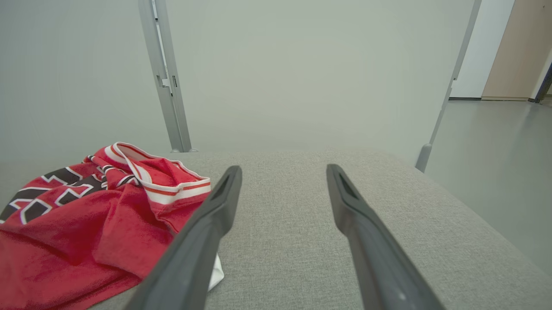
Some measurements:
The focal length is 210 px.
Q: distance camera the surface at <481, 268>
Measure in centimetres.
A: 23.9 centimeters
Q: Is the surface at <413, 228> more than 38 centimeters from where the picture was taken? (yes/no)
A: No
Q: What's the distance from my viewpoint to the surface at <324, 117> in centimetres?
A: 78.9 centimeters
